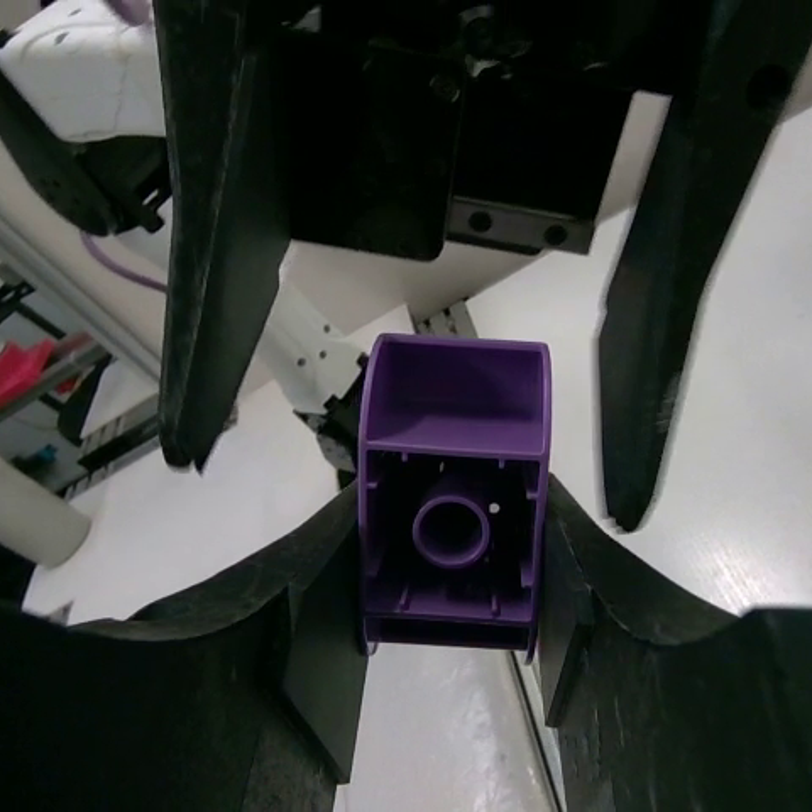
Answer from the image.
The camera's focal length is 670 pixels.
Could you tell me whether the purple lego located at (450, 413) would fit into a gap 1cm wide? (Y/N)
N
Length of the purple lego located at (450, 413)? [centimeters]
Roughly 5.8cm
